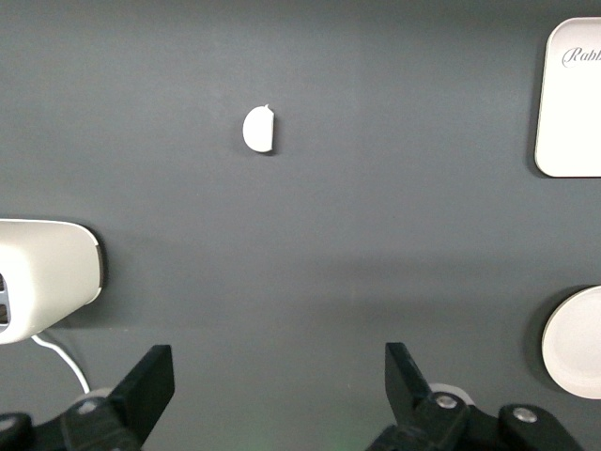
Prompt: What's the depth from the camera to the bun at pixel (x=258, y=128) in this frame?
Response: It's roughly 51.9 centimeters from the lens.

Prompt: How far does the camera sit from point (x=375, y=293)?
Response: Point (x=375, y=293) sits about 59.0 centimeters away.

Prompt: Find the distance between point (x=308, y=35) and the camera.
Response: The depth is 52.3 centimeters.

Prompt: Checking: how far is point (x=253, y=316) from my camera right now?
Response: Close to 59.8 centimeters.

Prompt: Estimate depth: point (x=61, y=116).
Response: I'd say 54.4 centimeters.

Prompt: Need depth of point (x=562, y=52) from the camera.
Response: It's 52.3 centimeters away.

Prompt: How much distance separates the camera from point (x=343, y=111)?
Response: About 54.1 centimeters.

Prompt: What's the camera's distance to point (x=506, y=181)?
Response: Estimated at 55.7 centimeters.

